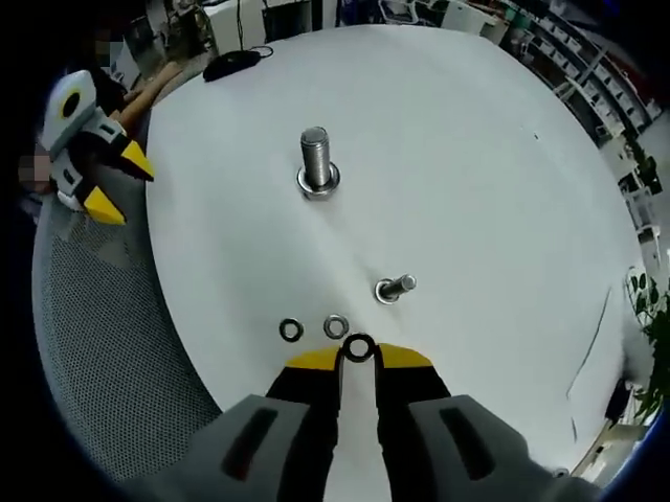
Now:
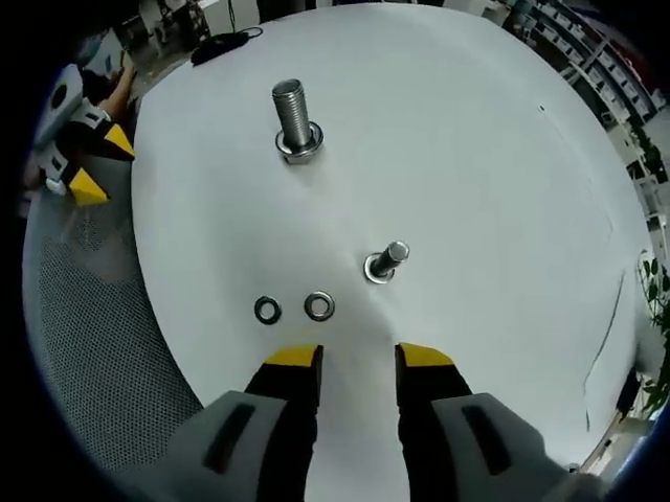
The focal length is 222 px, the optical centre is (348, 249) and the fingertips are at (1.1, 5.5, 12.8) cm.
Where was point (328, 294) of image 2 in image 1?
[344, 317]
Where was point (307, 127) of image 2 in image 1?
[327, 169]
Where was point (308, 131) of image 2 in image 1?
[328, 172]
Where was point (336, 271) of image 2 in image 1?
[351, 295]
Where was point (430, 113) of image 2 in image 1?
[433, 148]
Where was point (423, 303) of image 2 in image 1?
[426, 322]
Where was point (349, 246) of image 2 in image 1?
[362, 273]
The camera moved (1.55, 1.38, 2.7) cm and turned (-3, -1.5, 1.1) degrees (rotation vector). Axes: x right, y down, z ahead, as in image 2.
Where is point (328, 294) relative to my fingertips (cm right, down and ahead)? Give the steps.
In image 1: (344, 317)
Lens distortion: small
With the camera's turn undone = (344, 317) rotated by (3, 1.5, -1.1) degrees = (351, 304)
Shift in x = 351 - 328 = 23 px
Pixels from centre = 351 - 348 = 3 px
Depth = (focal length * move right - pixels from centre * move ahead) / shift = (222 * 1.55 - 3 * 2.7) / 23 = (344.1 - 8.1) / 23 = 336 / 23 = 14.6 cm
Right of the camera = (x - centre x) * depth / focal length = (328 - 348) * 14.6 / 222 = -1.3 cm
Down from the camera = (y - centre y) * depth / focal length = (294 - 249) * 14.6 / 222 = 3.0 cm
From the fingertips = (right, down, depth) - fingertips = (-1.3, 3.0, 14.6) - (1.1, 5.5, 12.8) = (-2.4, -2.5, 1.8) cm
Would closing now pinch that exact spot? no
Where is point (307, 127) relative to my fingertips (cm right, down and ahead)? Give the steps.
In image 1: (327, 169)
Lens distortion: too large to triangulate
Depth ~ 13.5 cm
Right of the camera ~ -2.9 cm
Down from the camera ~ -8.5 cm
From the fingertips = (right, down, depth) - fingertips = (-2.9, -8.5, 13.5) - (1.1, 5.5, 12.8) = (-4.0, -14.0, 0.7) cm
Would closing now pinch that exact spot? no
